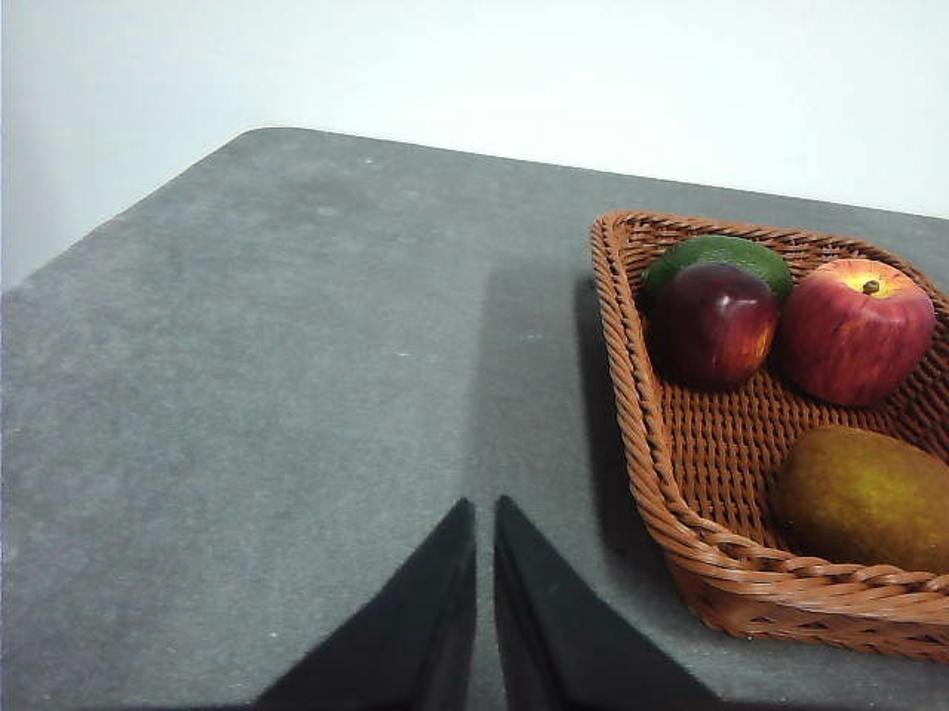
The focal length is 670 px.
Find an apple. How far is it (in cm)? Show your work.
Position in the image: (857, 322)
Edge pixels: (810, 392), (896, 268)
Apparent size = √((896 − 810)² + (392 − 268)²) = 151 px
Real size ≈ 7.9 cm
Distance from the camera = focal length × real size ÷ apparent size = 670 × 7.9 ÷ 151 = 35.1 cm
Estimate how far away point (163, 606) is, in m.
0.225
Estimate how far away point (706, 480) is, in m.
0.305
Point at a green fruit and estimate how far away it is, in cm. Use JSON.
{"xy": [862, 496], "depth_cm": 24.7}
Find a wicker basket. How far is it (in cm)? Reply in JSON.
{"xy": [706, 452], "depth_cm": 32.3}
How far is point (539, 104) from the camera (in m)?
0.666
